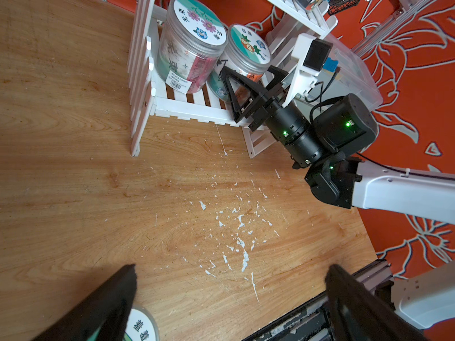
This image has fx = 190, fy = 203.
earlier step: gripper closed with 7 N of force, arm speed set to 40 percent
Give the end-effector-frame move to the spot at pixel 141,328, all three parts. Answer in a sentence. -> Move the gripper 0.094 m to the left, 0.150 m down and 0.046 m forward.
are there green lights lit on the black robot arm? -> Yes, small green lights are glowing on it.
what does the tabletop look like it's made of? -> It looks like wood, or a wood-grain laminate.
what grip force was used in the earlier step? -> 7 N
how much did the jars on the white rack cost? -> can't tell from the photo
